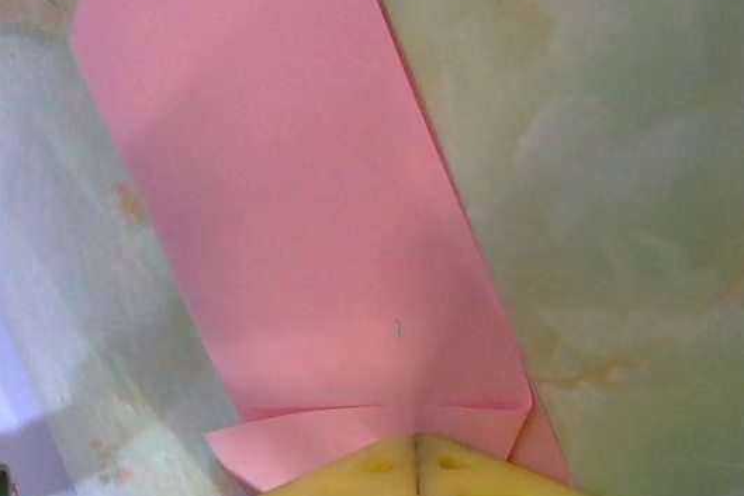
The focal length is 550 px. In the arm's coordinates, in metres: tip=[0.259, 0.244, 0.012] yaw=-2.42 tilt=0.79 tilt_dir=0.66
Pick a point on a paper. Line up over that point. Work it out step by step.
Paper: pixel (232, 42)
Spot straight below the gripper: (427, 455)
Error right in the picture ≈ -0.044 m
Error up in the picture ≈ 0.067 m
Picture right, in the arm's axes = (cos(yaw), sin(yaw)) = (cos(-2.42), sin(-2.42)) = (-0.751, -0.661)
Picture up, in the arm's axes = (-sin(yaw), cos(yaw)) = (0.661, -0.751)
Move = error right × picture right + error up × picture up = -0.044 × (-0.751, -0.661) + 0.067 × (0.661, -0.751) = (0.077, -0.021) m
Goal = tip + move = (0.259, 0.244) + (0.077, -0.021) = (0.336, 0.223) m
Length of the move = √(0.077² + (-0.021)²) = 0.080 m
Lined up to begin with (within 0.02 m)? 0.080 ≥ 0.02, so no
